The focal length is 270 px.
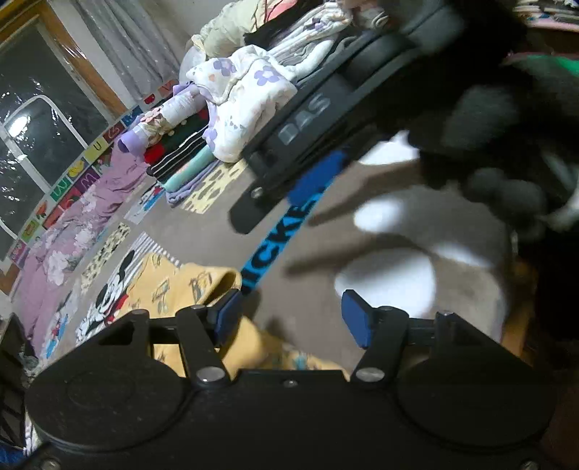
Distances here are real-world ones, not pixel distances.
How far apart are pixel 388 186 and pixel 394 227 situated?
4.9cm

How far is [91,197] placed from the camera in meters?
1.203

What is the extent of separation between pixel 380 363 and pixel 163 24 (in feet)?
7.477

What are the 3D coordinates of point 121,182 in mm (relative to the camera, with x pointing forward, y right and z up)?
(1214, -900, 270)

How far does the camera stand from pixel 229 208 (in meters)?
0.356

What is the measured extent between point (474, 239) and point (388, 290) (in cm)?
6.6

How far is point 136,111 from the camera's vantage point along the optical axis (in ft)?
4.706

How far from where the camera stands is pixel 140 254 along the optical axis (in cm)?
44.3

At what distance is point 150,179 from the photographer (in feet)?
3.503

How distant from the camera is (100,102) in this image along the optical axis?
1.330 metres

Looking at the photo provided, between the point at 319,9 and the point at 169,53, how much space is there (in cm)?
161.6

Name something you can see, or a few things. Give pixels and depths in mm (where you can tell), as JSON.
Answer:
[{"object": "grey cartoon blanket", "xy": [326, 311], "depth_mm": 172}, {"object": "yellow printed cotton garment", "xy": [188, 289]}]

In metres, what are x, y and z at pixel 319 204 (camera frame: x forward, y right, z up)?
(0.253, 0.027, 0.027)

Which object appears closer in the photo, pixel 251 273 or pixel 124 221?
pixel 251 273

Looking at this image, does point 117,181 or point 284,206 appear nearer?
point 284,206

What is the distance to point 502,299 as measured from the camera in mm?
111

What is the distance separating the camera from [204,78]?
1.446 feet
